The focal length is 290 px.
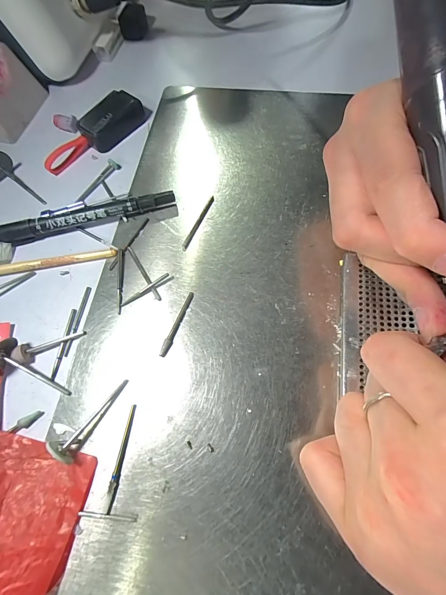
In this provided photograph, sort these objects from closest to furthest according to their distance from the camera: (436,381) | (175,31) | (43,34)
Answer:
(436,381)
(43,34)
(175,31)

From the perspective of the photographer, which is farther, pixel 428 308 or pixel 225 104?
pixel 225 104

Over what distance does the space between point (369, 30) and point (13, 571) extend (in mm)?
439

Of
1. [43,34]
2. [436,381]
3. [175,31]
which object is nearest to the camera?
[436,381]

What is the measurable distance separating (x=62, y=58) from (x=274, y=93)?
0.573 feet

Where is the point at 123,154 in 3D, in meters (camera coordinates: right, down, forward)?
(-0.077, -0.110, 0.227)

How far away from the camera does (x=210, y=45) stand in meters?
0.274

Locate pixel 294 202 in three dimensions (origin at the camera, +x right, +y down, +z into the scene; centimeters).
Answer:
(4.9, -6.5, 20.0)

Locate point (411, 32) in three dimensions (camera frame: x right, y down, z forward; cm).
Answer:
(7.0, -9.9, 11.0)

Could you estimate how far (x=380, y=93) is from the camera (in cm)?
12.8

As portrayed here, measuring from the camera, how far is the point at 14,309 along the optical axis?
184 mm

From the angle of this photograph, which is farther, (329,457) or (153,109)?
(153,109)

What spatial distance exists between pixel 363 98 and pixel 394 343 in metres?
0.108

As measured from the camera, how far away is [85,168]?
0.226 metres

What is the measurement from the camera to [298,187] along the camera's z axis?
0.205 m

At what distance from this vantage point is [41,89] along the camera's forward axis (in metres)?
0.252

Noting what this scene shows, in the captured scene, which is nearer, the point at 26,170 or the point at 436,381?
the point at 436,381

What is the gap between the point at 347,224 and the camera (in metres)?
0.135

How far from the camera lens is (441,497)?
0.085 meters

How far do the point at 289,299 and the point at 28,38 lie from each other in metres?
0.275

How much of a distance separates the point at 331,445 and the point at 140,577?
15.9 centimetres

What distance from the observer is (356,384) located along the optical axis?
14.9 centimetres

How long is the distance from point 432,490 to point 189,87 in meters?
0.299
